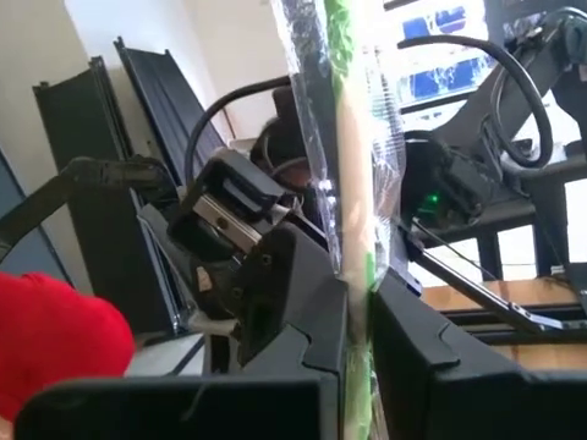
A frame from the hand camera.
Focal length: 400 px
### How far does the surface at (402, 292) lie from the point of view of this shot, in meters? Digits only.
0.089

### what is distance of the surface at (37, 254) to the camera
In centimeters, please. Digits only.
173.7

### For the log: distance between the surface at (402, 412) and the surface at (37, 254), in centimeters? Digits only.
199.7

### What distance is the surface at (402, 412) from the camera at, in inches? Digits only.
2.8

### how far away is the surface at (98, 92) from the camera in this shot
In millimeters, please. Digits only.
2390

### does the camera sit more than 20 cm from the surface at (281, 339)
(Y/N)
N

